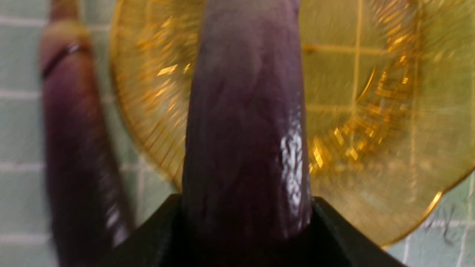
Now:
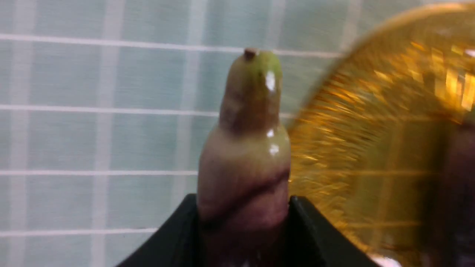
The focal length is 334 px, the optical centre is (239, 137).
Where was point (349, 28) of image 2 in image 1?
out of view
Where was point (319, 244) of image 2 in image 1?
on the gripper
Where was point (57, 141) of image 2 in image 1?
out of view
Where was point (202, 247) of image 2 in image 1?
on the gripper
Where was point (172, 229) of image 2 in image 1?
on the gripper
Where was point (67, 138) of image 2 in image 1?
out of view
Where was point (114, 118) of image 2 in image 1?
out of view
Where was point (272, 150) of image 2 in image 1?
moved
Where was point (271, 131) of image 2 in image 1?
moved
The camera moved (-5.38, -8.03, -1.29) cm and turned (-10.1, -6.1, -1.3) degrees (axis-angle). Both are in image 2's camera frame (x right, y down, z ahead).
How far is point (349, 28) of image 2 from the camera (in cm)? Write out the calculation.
Match in image 1: out of view, so can't triangulate
Depth by eye ≈ 20.7 cm
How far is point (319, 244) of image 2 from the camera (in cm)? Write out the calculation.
Match in image 1: it moves with the camera, so can't triangulate
Depth by eye ≈ 8.1 cm
